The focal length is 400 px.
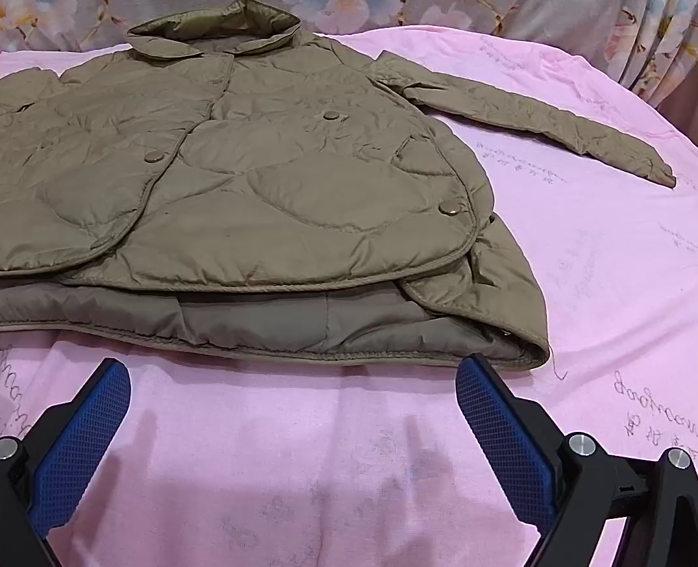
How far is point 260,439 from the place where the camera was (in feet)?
0.554

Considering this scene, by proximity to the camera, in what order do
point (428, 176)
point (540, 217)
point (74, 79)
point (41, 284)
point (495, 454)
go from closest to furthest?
point (495, 454)
point (41, 284)
point (428, 176)
point (540, 217)
point (74, 79)

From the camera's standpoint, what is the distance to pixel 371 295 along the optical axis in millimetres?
187

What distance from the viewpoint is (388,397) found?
19.0 cm

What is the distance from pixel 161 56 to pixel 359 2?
0.385 meters

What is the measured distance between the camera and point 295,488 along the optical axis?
15.5 centimetres

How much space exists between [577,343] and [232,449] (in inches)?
8.40

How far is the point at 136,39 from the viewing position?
0.461m

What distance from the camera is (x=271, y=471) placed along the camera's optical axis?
6.27 inches

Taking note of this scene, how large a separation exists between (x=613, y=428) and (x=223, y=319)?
0.223 m

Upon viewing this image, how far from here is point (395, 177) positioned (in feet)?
0.791

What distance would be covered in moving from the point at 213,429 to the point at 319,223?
0.113 meters

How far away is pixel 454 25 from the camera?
0.656m

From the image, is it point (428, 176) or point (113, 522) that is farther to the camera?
point (428, 176)

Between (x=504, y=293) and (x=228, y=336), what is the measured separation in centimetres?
13.5

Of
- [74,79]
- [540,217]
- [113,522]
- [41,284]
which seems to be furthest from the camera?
[74,79]

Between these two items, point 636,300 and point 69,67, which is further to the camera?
point 69,67

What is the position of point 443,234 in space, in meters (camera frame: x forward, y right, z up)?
(0.209, 0.050, 0.025)

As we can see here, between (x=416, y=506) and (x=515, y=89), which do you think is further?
(x=515, y=89)

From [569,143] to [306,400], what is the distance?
438 mm

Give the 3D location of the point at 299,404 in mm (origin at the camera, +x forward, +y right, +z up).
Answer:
(184, -22, -57)

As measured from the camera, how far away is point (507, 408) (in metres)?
0.095

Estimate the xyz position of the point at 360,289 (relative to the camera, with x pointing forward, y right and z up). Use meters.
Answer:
(0.189, 0.006, -0.003)
